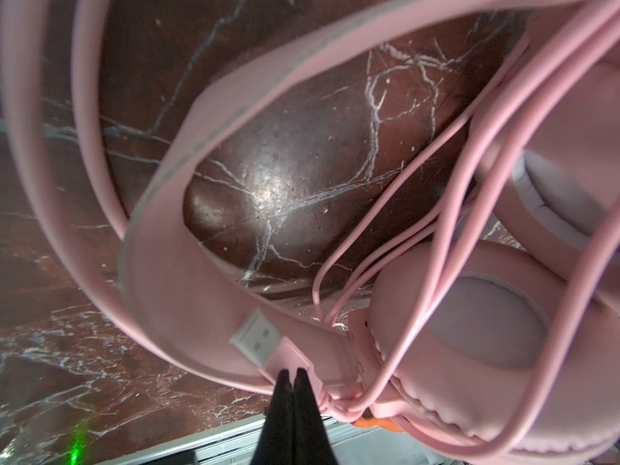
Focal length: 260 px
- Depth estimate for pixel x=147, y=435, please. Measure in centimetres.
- ~19.2 centimetres
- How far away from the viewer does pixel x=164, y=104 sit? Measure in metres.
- ~0.081 metres
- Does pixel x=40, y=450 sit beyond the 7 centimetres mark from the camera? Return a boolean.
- true
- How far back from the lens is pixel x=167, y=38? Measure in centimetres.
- ~7.4 centimetres
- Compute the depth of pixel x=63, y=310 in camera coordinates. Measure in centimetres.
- ~11.0 centimetres
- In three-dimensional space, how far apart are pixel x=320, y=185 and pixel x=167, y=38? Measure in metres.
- ~0.074 metres
